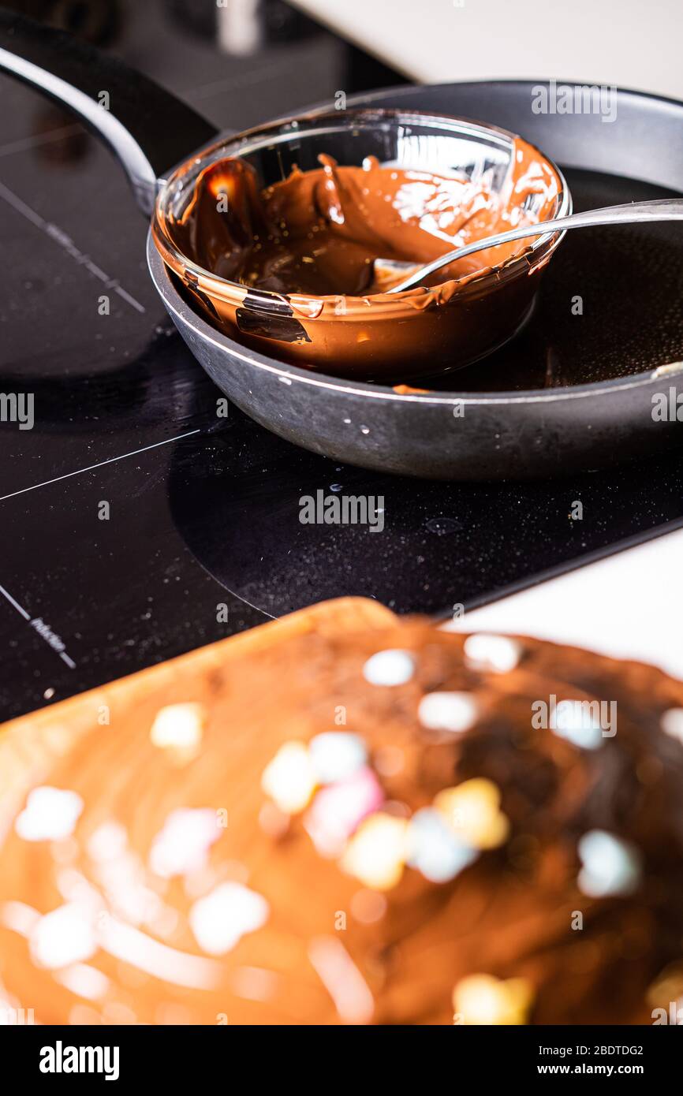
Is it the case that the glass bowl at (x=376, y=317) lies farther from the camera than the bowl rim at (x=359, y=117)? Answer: No.
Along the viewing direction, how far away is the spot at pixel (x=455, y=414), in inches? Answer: Looks like 22.8 inches.
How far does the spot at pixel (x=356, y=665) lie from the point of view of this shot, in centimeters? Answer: It's 50.6 centimeters away.
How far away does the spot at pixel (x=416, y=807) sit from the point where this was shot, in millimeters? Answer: About 462 millimeters.
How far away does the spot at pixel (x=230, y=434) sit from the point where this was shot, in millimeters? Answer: It's 658 millimeters away.
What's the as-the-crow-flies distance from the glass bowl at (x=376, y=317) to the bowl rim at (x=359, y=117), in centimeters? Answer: The distance is about 15.7 centimeters.
